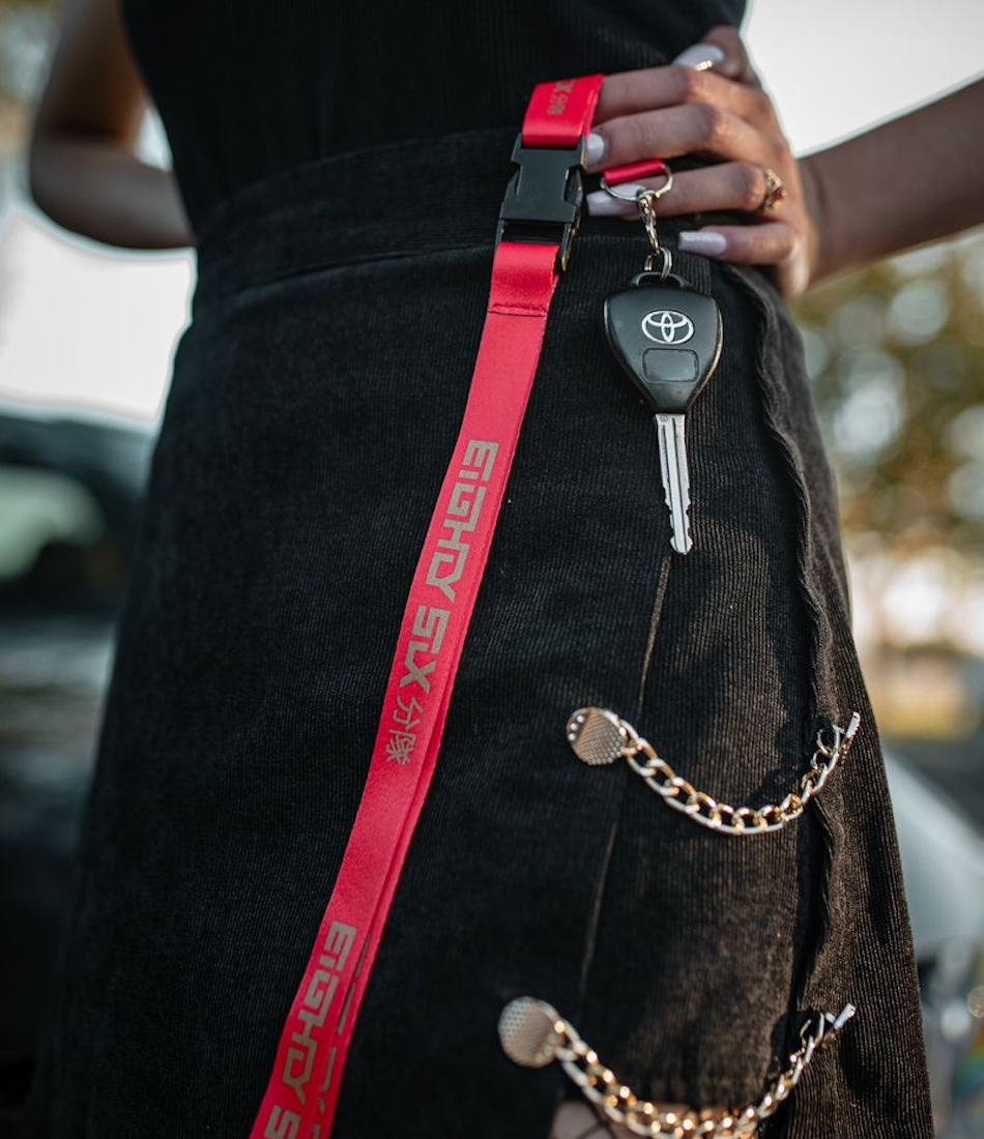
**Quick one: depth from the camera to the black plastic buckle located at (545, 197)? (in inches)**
About 17.1 inches.

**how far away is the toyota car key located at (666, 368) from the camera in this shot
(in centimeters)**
Depth: 41.5 centimeters.

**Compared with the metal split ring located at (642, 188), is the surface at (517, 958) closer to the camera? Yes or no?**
yes

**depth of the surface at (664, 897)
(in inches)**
14.7 inches, roughly.

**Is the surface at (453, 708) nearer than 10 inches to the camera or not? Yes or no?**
no

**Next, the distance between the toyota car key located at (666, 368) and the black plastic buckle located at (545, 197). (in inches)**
About 2.6 inches.

